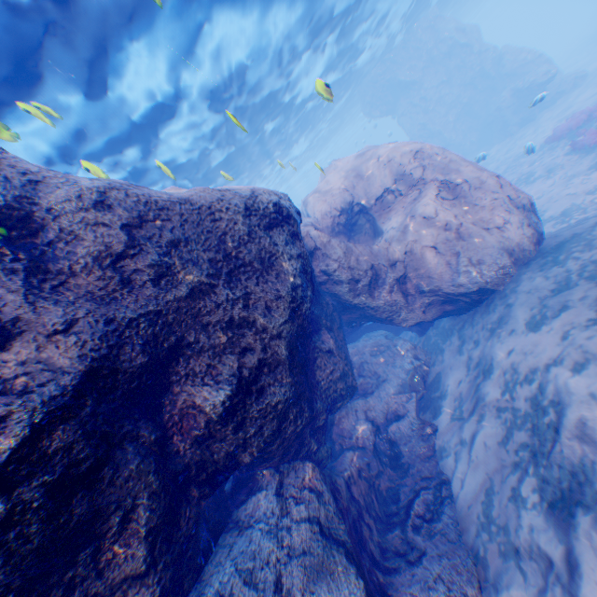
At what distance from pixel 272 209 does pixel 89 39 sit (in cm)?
715

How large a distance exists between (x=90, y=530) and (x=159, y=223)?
3.42m

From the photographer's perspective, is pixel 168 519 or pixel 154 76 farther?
pixel 154 76

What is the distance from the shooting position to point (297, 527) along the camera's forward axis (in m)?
4.18

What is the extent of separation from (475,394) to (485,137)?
31.6 meters

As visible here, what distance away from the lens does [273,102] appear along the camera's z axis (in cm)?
1852

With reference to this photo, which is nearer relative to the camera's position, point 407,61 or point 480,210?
point 480,210

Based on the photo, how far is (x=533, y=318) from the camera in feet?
18.0

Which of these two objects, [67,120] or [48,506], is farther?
[67,120]

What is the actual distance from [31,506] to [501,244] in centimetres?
900

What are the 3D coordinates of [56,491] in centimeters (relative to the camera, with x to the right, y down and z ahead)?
(-193, 154, 238)

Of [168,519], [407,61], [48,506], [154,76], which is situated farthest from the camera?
[407,61]

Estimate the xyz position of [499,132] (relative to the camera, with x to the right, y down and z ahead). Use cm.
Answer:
(1751, -1442, 2600)

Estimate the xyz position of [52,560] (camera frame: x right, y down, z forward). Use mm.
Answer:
(-1969, 2096, 2391)

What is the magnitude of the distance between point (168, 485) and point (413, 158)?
9813mm

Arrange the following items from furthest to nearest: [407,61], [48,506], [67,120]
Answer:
1. [407,61]
2. [67,120]
3. [48,506]

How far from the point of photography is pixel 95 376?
2.95 meters

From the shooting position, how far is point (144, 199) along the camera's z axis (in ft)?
13.5

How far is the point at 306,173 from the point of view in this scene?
53344mm

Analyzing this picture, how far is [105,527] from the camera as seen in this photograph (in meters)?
2.76

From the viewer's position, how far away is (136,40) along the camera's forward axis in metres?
8.38

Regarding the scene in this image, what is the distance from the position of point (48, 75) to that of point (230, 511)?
1061 centimetres

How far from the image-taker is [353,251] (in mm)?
7656
